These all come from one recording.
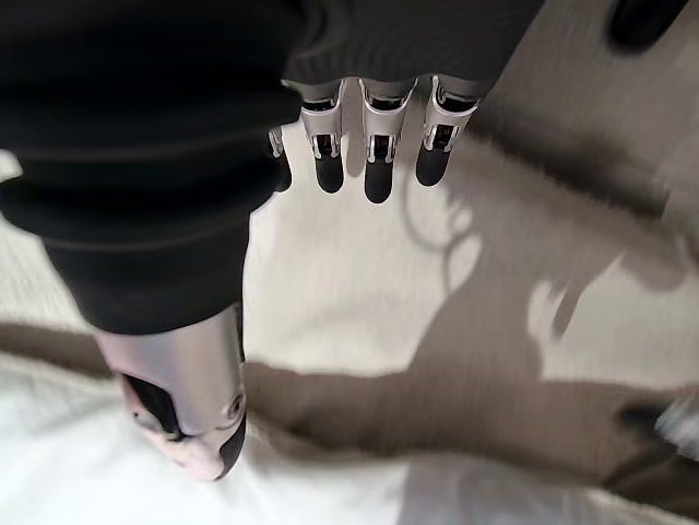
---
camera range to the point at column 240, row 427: 8 centimetres.
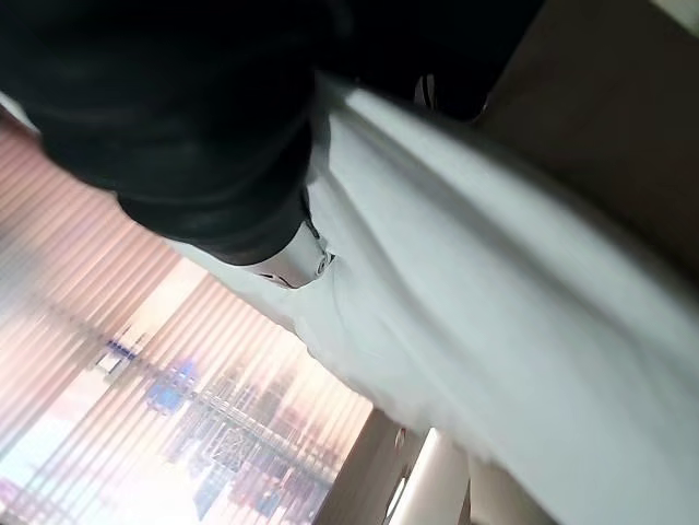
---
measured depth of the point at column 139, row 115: 8 centimetres.
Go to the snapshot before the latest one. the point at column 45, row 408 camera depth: 23 centimetres.
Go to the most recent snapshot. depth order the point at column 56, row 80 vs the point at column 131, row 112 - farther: The point at column 56, row 80.
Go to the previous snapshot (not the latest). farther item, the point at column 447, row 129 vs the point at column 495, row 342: The point at column 495, row 342.
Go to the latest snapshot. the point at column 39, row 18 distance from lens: 10 centimetres.
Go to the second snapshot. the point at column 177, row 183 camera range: 9 centimetres.
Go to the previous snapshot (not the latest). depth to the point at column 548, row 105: 53 centimetres.
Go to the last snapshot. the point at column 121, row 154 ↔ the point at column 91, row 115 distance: 1 centimetre.
